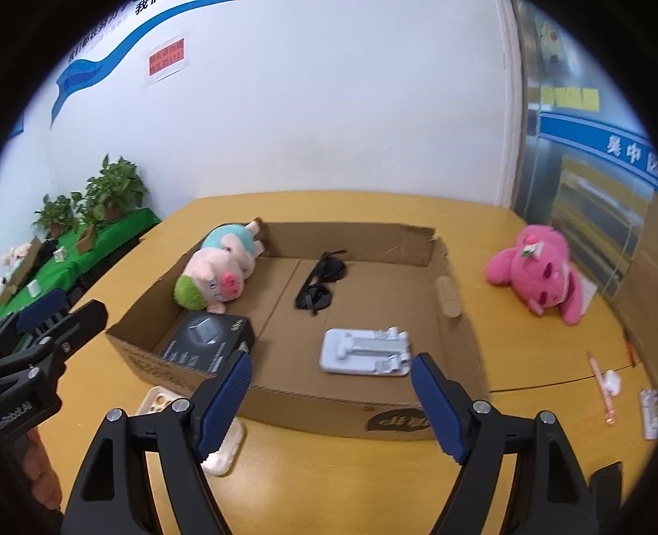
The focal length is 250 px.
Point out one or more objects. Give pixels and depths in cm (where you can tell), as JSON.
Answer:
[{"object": "pink pen", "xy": [602, 389]}, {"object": "white clip", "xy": [649, 411]}, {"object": "white stand", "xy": [365, 351], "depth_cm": 28.8}, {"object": "pink plush", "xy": [534, 271], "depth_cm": 32.3}]

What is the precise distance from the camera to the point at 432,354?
300 mm

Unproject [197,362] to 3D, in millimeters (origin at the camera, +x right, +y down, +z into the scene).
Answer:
(-149, 86, 244)

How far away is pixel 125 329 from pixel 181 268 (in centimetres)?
14.6

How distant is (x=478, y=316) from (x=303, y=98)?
83.0 centimetres

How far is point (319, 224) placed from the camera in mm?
458

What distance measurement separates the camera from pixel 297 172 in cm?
87.0

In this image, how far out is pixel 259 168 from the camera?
87.1cm

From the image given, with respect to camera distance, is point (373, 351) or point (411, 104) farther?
point (411, 104)

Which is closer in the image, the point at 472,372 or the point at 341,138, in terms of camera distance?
the point at 472,372

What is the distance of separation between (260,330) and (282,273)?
0.140m

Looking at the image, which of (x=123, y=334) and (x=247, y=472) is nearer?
(x=247, y=472)

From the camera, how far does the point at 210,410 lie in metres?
0.070

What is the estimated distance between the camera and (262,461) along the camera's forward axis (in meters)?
0.205

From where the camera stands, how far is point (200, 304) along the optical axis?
1.110 ft

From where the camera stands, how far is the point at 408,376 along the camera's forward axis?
0.279m

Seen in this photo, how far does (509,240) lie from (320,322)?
0.584 m

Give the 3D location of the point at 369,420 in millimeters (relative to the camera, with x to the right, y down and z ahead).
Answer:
(32, 116, 193)
